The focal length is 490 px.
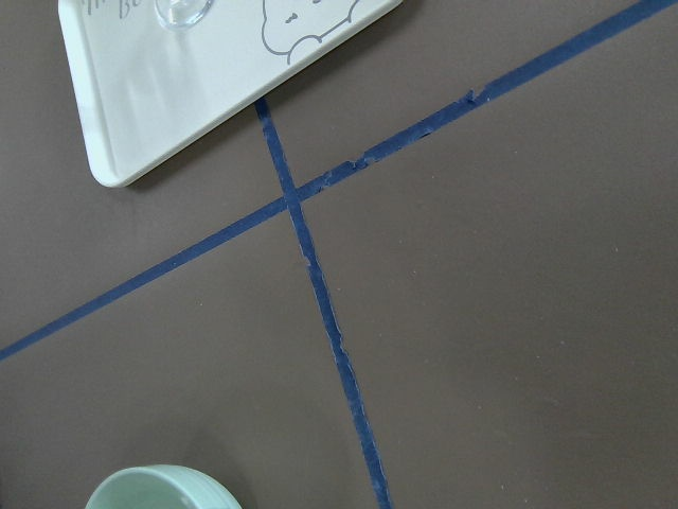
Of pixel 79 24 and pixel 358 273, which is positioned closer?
pixel 358 273

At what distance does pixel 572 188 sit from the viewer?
0.25 m

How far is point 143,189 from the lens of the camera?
40.0cm

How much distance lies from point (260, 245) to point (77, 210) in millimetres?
206

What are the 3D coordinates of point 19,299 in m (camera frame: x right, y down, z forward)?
(-0.309, 0.045, 0.471)

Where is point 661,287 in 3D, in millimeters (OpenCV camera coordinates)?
(152, 17, 232)

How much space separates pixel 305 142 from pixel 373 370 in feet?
0.51

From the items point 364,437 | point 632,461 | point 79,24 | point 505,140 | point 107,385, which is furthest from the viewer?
point 79,24

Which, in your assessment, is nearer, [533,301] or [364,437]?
[533,301]

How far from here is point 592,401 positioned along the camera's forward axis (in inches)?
9.51

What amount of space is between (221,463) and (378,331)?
0.505 feet

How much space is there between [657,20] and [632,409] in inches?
7.49

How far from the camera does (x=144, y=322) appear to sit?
389mm

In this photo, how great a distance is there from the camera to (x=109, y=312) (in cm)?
41.0

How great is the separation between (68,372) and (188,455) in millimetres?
151

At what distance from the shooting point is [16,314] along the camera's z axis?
0.47 metres

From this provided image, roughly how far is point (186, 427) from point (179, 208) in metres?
0.17

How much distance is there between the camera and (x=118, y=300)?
40.6 cm

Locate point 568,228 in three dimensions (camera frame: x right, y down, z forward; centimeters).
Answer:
(11.7, -1.3, 25.2)

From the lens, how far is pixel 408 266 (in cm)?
29.1

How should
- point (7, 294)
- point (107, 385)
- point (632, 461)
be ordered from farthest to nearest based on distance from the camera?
point (7, 294) > point (107, 385) > point (632, 461)

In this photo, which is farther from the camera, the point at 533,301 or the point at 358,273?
the point at 358,273

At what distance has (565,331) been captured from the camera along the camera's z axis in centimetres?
25.0
